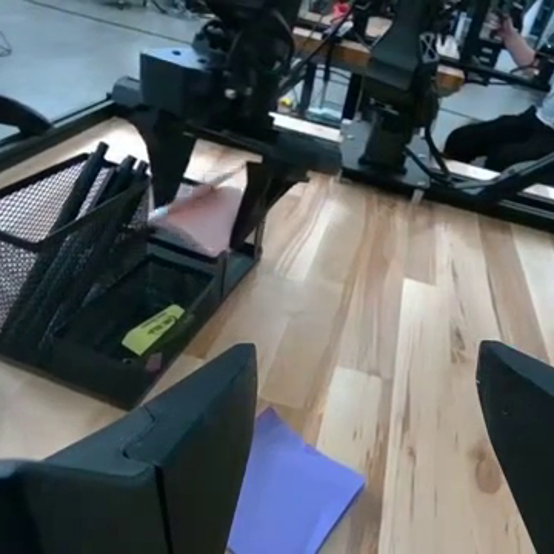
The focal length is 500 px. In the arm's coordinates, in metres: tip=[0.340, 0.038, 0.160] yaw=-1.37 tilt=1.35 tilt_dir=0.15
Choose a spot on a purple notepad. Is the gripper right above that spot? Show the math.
Purple notepad: at (299, 493)
Going straight down, the gripper lands: below the image
Gap right in the image ~ 0.008 m
Gap up in the image ~ 0.089 m
Image right, in the arm's axes = (cos(yaw), sin(yaw)) = (cos(-1.37), sin(-1.37)) = (0.199, -0.980)
Image up, in the arm's axes = (-sin(yaw), cos(yaw)) = (0.980, 0.199)
Move = gap right * image right + gap up * image up = 0.008 * (0.199, -0.980) + 0.089 * (0.980, 0.199) = (0.089, 0.010) m
Goal = tip + move = (0.340, 0.038) + (0.089, 0.010) = (0.429, 0.048) m
Distance to move = sqrt(0.089**2 + 0.010**2) = 0.090 m
Lined up (within 0.02 m)? 0.090 >= 0.02, so no
